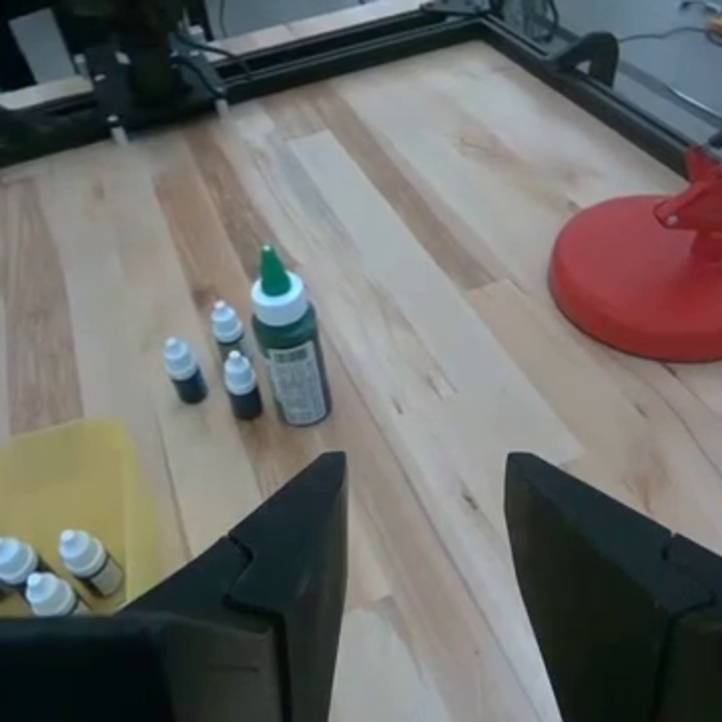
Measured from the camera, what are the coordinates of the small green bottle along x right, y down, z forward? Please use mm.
(-40, -22, 333)
